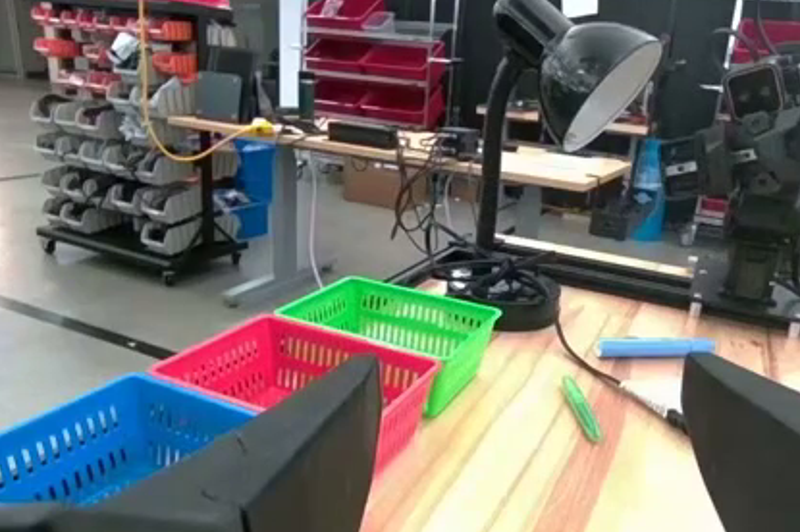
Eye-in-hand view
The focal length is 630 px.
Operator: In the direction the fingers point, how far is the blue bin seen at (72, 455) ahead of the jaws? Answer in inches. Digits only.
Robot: 7.4
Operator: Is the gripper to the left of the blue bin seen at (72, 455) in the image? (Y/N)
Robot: N
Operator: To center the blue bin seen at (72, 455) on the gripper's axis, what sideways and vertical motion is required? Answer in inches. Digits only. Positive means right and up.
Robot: [-9.2, -6.0]
